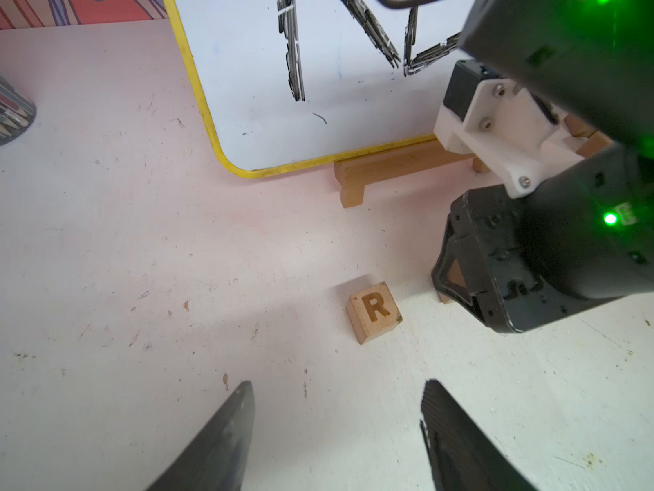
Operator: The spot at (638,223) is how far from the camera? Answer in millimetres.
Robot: 93
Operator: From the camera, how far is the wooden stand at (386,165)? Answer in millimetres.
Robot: 215
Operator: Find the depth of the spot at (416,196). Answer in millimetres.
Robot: 271
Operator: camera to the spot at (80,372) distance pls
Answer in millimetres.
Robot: 194
